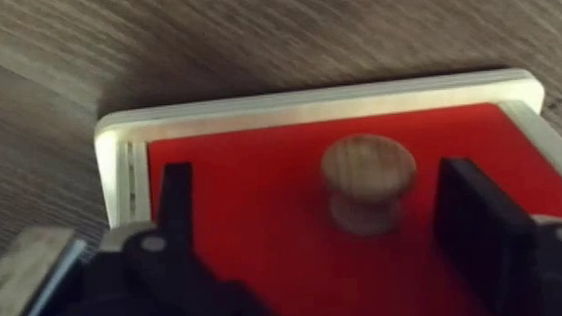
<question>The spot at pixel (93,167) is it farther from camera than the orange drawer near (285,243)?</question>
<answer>Yep</answer>
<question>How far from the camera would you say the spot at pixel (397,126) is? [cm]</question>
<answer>Approximately 21.5 cm</answer>
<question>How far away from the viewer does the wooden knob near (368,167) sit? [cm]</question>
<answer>Approximately 17.5 cm</answer>
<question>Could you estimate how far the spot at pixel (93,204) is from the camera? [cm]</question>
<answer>Approximately 24.0 cm</answer>
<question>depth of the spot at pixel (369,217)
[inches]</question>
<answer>Approximately 6.8 in</answer>
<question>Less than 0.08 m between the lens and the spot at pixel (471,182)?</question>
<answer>Nope</answer>
